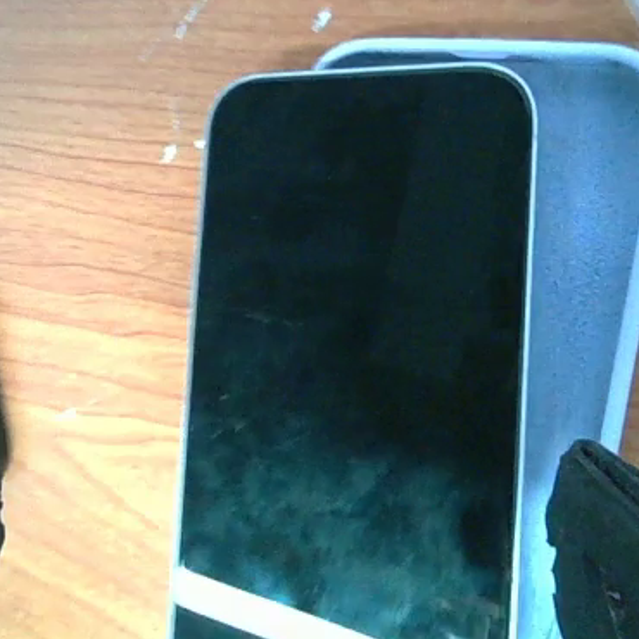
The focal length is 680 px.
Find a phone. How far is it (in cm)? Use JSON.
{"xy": [351, 458], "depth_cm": 13.4}
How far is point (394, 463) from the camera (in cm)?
13.1
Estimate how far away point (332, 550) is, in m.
0.13
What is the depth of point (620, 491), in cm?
7.8
